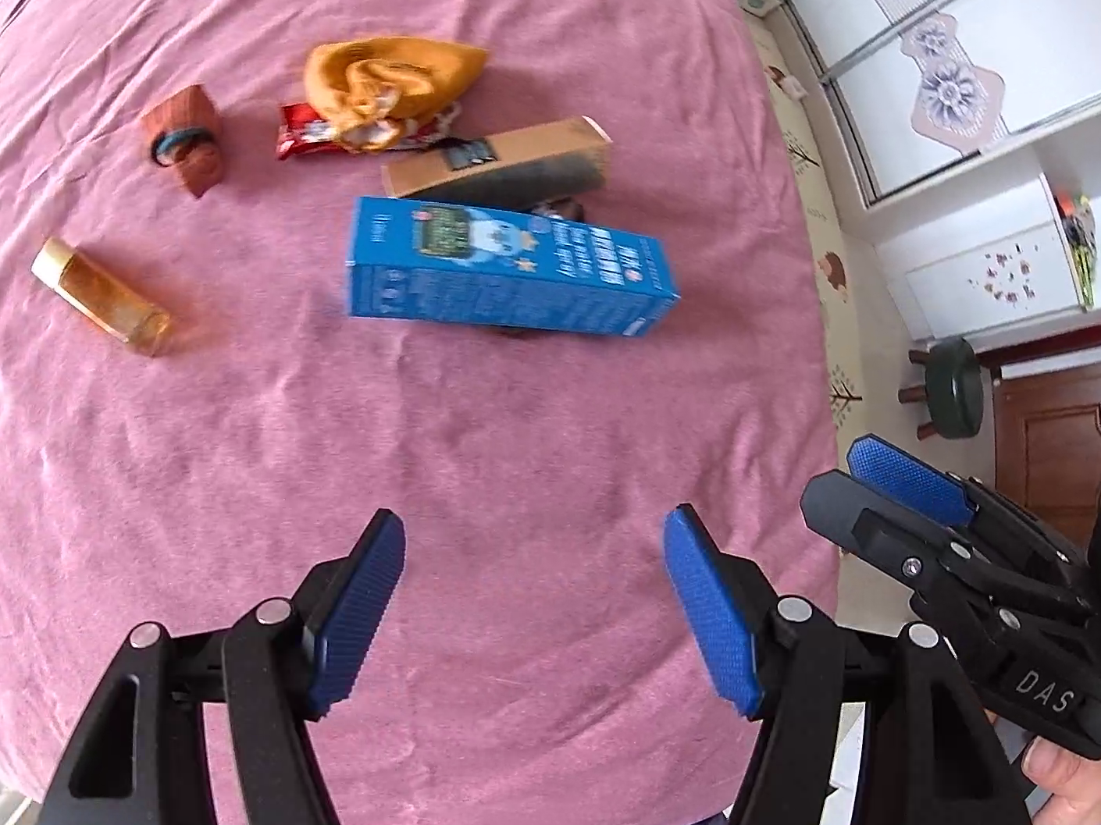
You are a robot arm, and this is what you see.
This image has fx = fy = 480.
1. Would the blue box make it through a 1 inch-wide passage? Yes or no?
no
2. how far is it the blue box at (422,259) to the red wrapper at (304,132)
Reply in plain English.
It comes to 5.5 inches.
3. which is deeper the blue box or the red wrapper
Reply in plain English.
My answer is the red wrapper.
